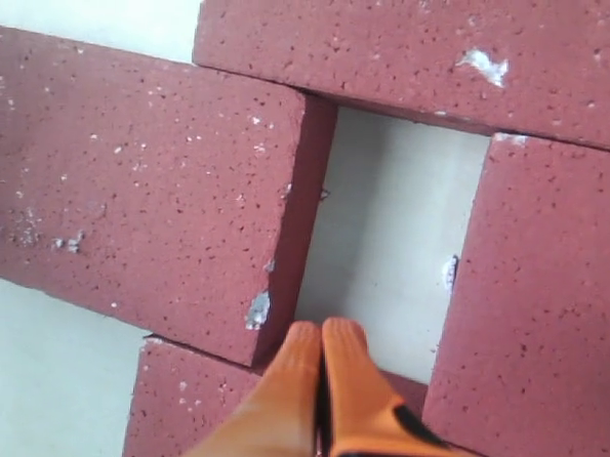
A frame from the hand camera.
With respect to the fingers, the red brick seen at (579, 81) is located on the right.
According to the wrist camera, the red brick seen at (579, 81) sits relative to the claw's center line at six centimetres up.
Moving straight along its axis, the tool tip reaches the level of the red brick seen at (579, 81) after eight centimetres.
